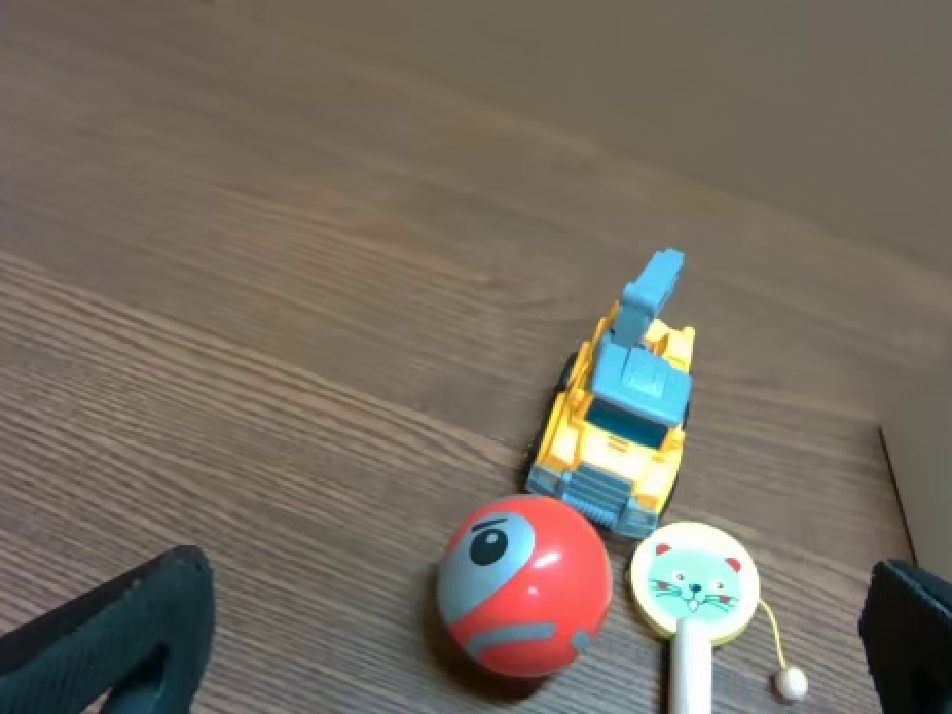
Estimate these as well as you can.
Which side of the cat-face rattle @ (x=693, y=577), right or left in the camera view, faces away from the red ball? right
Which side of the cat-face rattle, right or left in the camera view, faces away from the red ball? right
